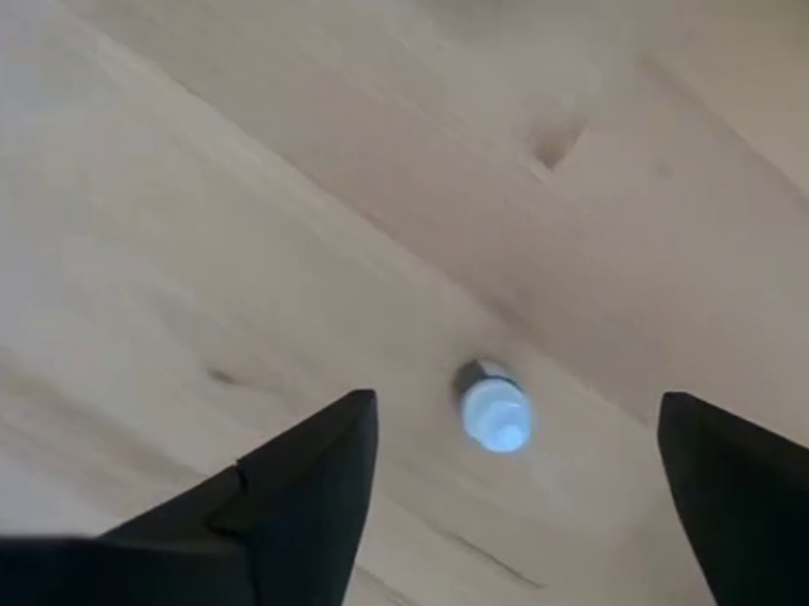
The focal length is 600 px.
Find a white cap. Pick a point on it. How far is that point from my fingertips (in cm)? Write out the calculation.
Where the fingertips would meet: pixel (528, 419), depth ~ 10.9 cm
White cap: pixel (495, 405), depth ~ 15.6 cm
Ahead = object depth - fingertip depth = 15.6 - 10.9 = 4.7 cm
Right of the fingertips ~ -0.4 cm
Down from the fingertips ~ 0.4 cm
Straight-line distance = sqrt(ahead**2 + right**2 + down**2) = sqrt(4.7**2 + (-0.4)**2 + 0.4**2) = 4.7 cm
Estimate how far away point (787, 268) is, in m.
0.200
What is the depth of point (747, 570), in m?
0.079
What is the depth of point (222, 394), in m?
0.182
